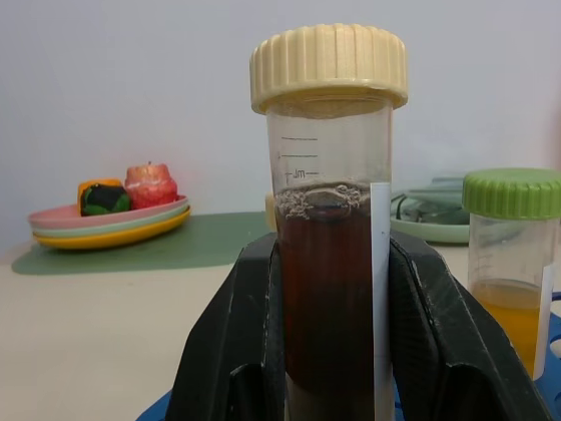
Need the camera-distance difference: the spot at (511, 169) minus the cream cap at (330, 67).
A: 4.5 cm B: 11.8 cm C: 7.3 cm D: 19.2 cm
C
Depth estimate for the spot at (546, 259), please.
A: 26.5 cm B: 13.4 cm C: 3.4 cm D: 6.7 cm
B
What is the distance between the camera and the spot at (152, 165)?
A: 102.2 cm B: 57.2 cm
B
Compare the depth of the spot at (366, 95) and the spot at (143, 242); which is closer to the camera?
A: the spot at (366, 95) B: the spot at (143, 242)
A
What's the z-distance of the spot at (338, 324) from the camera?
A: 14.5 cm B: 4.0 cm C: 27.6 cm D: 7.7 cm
D
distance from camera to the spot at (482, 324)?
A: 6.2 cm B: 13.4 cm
A
